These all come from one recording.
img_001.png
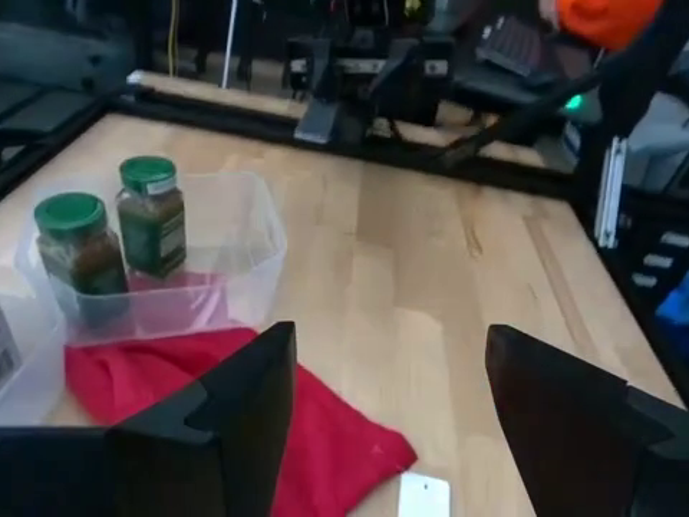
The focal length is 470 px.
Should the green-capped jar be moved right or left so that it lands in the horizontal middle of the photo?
Right.

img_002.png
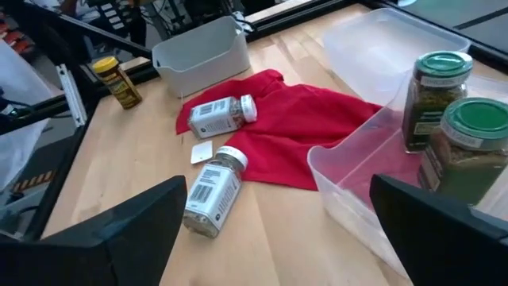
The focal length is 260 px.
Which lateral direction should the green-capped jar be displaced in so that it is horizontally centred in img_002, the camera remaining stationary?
Left.

